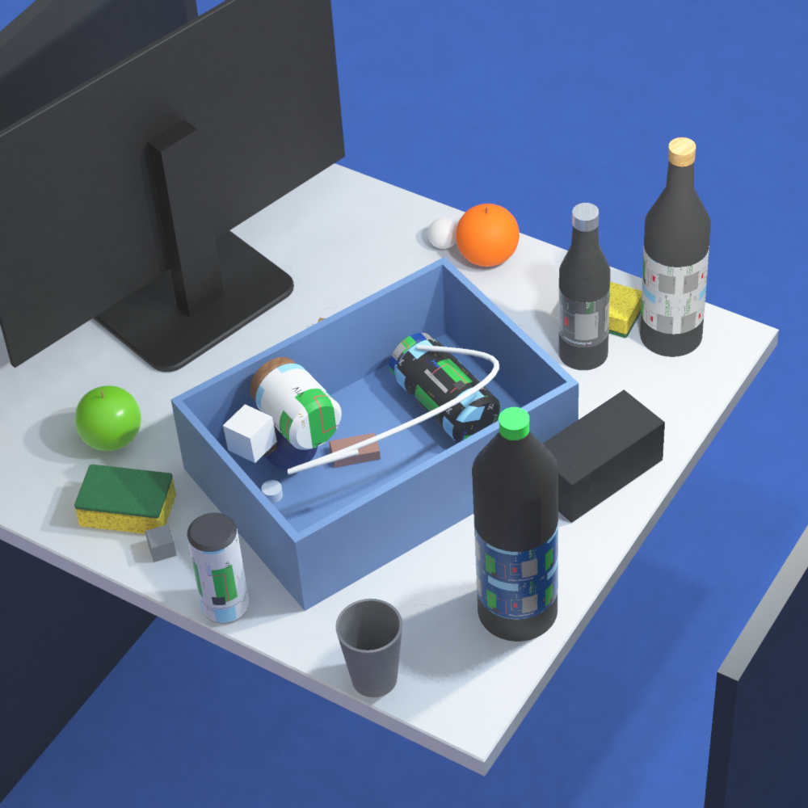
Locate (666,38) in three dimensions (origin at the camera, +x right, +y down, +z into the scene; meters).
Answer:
(0.521, -0.727, 4.280)

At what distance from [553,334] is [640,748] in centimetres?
80.6

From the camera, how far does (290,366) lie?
243.7 cm

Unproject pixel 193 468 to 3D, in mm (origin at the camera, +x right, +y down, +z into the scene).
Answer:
(-243, 74, 2485)

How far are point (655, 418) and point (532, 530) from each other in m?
0.318

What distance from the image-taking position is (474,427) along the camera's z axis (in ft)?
8.186

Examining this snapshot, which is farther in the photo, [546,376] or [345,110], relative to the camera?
[345,110]

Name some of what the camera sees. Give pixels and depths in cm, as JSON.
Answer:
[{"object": "bottle", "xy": [584, 295], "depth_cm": 250.1}]

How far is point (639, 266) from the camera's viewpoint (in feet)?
12.619

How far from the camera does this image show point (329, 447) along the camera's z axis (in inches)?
99.54

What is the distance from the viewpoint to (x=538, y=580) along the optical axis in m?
2.259

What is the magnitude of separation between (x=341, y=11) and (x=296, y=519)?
214.8cm

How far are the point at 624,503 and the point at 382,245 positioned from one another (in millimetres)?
524

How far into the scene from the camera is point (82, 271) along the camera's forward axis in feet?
8.312

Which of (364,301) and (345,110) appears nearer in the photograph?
(364,301)

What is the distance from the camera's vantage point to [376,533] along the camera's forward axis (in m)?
2.363

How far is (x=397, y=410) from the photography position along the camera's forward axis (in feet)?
8.405

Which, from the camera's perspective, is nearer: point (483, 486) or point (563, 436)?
point (483, 486)
